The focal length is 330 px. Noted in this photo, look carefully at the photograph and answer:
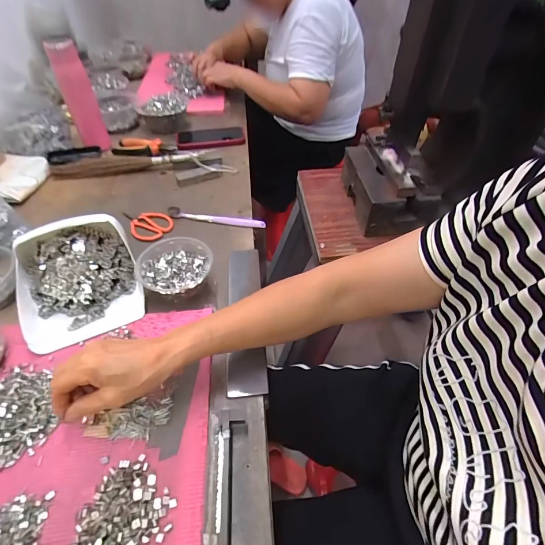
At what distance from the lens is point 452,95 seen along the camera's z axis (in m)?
0.49

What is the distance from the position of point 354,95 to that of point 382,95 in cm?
115.7

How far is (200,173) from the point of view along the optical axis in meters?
0.71

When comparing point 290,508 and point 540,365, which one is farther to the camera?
point 290,508

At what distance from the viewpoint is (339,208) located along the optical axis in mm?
712

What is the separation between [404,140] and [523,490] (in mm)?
519

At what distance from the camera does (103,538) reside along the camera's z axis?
295 mm

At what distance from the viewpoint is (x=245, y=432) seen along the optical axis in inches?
14.76

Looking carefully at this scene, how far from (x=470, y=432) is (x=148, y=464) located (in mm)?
304

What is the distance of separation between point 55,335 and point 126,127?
657 millimetres

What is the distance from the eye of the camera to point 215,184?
2.331 feet

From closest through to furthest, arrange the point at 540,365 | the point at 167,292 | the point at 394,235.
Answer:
the point at 540,365
the point at 167,292
the point at 394,235

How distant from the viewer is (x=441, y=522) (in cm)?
28.8

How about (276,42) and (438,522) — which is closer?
(438,522)

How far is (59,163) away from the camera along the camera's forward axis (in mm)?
721

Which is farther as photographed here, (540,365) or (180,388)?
(180,388)

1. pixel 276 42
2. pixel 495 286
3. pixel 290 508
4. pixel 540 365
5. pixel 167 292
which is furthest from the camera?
pixel 276 42

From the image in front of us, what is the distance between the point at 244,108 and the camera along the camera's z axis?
39.43 inches

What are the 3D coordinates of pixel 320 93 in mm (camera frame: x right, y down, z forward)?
(139, -524, 978)

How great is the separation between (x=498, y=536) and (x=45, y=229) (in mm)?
581

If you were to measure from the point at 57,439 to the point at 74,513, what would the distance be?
0.08 meters

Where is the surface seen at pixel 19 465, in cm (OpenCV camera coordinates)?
(-25.8, 19.8, 34.1)

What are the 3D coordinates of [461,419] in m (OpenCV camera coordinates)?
(0.163, 0.127, 0.289)
